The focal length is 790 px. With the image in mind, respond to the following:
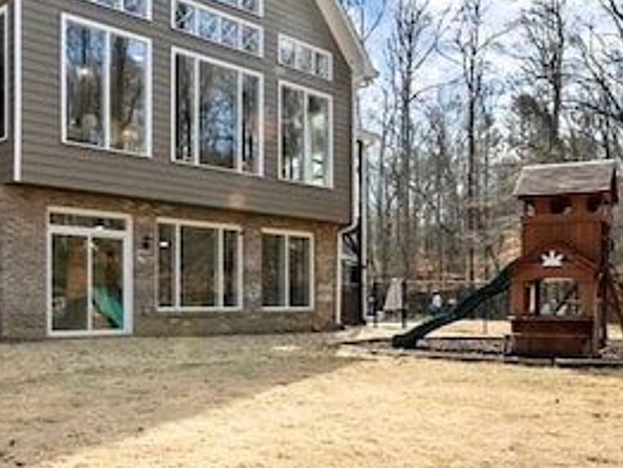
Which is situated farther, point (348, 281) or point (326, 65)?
point (348, 281)

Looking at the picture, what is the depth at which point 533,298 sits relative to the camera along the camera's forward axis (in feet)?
41.8

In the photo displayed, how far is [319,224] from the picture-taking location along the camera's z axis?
59.6 ft

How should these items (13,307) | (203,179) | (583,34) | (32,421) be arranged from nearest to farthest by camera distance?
1. (32,421)
2. (13,307)
3. (203,179)
4. (583,34)

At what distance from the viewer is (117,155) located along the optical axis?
509 inches

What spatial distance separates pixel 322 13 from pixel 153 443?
14676 mm

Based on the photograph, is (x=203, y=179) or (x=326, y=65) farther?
(x=326, y=65)

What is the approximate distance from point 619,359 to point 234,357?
4837 mm

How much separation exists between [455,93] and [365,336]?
19.2 metres

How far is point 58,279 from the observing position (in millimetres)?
12550

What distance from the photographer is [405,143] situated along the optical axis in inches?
1244

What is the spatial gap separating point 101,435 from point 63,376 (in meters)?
2.96

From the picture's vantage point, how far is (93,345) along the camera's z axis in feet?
36.4

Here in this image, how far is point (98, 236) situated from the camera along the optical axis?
13234 mm

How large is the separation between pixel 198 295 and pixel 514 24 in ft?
64.4

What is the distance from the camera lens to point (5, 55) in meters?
11.8

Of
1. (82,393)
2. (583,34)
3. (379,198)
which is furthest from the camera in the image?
(379,198)

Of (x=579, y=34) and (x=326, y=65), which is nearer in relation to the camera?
(x=326, y=65)

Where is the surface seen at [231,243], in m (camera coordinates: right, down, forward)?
(-1.68, 0.17, 16.03)

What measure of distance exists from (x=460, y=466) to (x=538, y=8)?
88.4 feet

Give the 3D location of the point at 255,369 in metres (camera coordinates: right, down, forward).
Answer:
(-0.65, 1.47, 8.72)

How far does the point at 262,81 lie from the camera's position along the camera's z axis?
16.1m

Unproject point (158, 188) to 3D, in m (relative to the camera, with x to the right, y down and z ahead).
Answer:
(-2.75, -0.81, 13.73)
